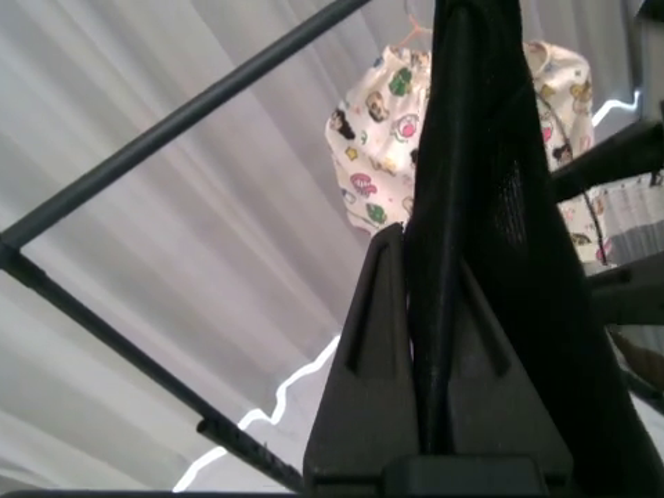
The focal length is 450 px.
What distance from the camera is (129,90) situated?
117.7 centimetres

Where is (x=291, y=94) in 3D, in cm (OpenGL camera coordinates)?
(-11.9, 45.7, -134.2)

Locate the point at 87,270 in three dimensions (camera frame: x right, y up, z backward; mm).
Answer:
(-677, -61, -1296)

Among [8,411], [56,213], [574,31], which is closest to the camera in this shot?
[56,213]

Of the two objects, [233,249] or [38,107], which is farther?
[233,249]

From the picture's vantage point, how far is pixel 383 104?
27.72 inches

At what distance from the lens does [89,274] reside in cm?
130.1

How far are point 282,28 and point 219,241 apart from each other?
0.655 metres

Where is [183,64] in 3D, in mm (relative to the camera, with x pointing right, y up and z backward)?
(-388, 484, -1205)

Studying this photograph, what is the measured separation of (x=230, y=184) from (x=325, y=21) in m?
0.845

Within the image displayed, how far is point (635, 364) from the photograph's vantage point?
104.1 cm

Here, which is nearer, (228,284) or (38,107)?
(38,107)

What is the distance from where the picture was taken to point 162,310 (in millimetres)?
1432

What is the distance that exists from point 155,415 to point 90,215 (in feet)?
2.386

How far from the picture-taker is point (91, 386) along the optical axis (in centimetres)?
142.5

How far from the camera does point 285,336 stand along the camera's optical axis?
167.5cm

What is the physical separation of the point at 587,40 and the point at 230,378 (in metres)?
1.944

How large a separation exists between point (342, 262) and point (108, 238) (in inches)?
29.79

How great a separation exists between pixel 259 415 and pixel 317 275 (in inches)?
22.49

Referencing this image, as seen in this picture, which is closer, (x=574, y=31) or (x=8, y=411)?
(x=8, y=411)

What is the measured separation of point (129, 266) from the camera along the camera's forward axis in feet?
4.422

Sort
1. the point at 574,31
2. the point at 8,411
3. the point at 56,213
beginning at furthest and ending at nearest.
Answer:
the point at 574,31 → the point at 8,411 → the point at 56,213

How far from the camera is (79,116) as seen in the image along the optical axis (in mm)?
1153
